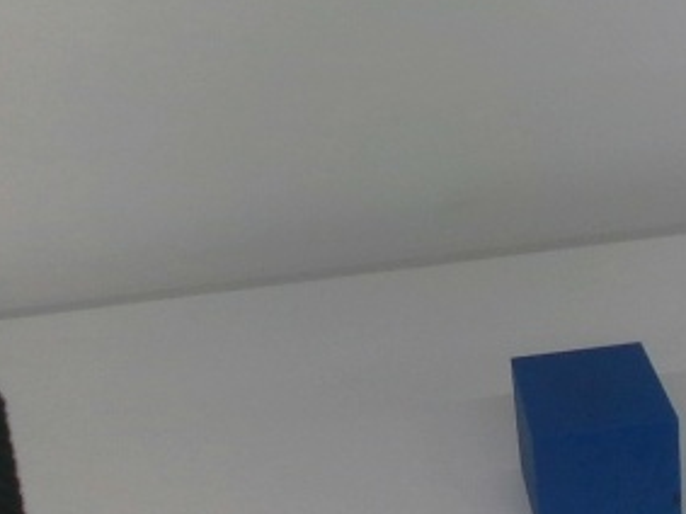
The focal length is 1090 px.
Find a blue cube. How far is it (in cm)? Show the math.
Location: (597, 413)
Edge pixels: (522, 456), (676, 437)
Span in pixels = sqrt((676 - 522)**2 + (456 - 437)**2) = 155 px
Actual span ~ 5.3 cm
Depth = focal length * actual span / span in pixels = 1090 * 5.3 / 155 = 37.3 cm
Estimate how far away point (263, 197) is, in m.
0.627
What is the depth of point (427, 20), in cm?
59.3
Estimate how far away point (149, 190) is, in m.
0.620
